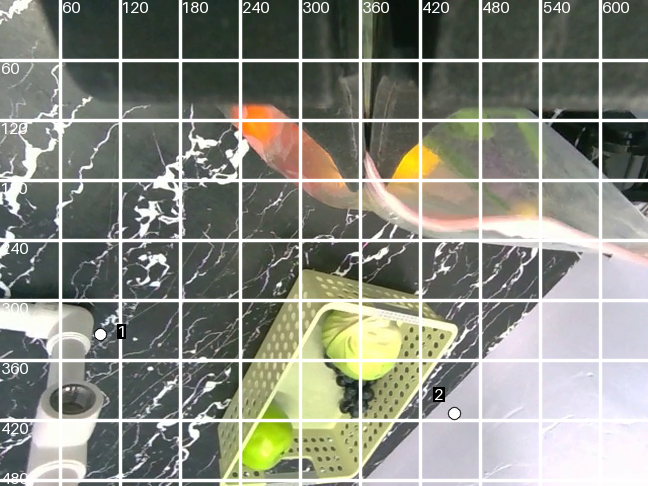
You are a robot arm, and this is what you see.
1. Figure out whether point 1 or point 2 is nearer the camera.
I'd say point 1.
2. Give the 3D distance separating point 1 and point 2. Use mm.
Roughly 611mm.
